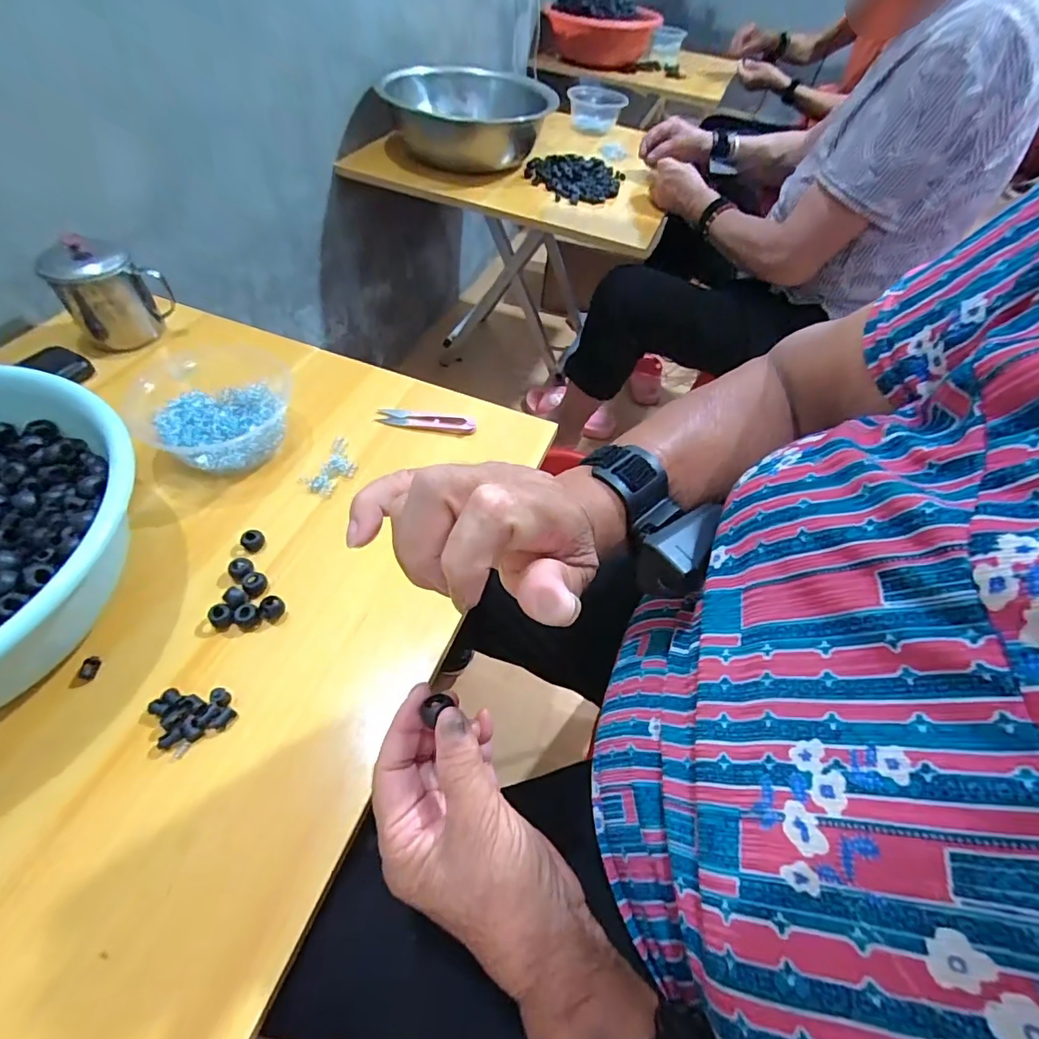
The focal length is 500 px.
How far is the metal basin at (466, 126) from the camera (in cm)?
93.8
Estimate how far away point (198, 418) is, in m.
0.46
